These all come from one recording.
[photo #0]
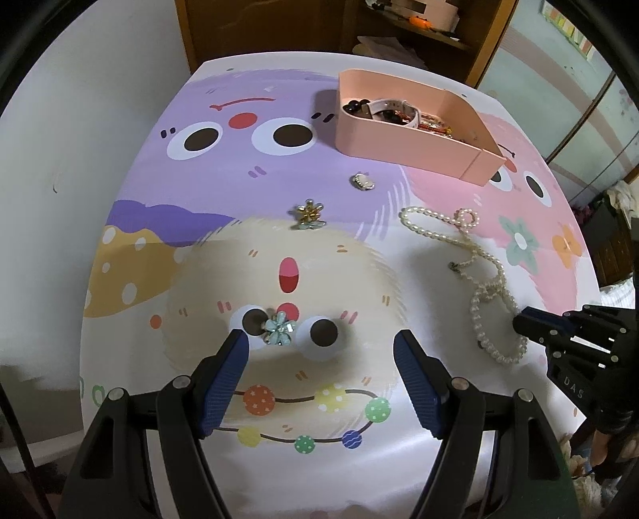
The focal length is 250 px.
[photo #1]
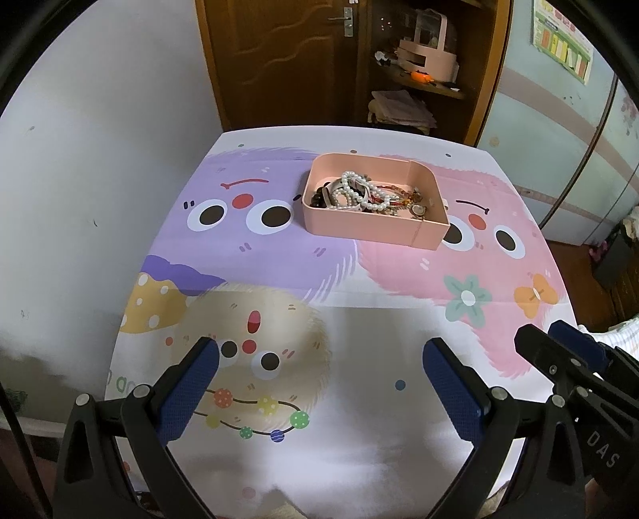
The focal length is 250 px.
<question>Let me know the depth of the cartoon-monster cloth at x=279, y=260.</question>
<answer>11.4 inches.</answer>
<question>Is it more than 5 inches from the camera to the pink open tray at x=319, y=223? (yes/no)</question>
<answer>Yes.</answer>
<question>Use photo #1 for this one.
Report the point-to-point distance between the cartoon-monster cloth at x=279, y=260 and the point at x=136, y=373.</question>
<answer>8.8 inches.</answer>
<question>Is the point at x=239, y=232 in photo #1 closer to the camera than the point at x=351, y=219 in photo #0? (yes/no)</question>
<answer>No.</answer>
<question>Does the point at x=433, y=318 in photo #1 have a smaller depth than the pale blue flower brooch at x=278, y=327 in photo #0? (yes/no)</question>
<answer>No.</answer>
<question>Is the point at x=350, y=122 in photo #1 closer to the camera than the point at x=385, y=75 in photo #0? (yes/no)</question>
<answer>No.</answer>
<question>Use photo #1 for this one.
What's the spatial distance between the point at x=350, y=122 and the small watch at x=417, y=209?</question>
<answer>51.7 inches.</answer>
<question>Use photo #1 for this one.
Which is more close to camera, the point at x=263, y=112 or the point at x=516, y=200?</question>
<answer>The point at x=516, y=200.</answer>
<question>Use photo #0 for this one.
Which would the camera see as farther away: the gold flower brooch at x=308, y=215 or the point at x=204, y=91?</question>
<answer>The point at x=204, y=91.</answer>
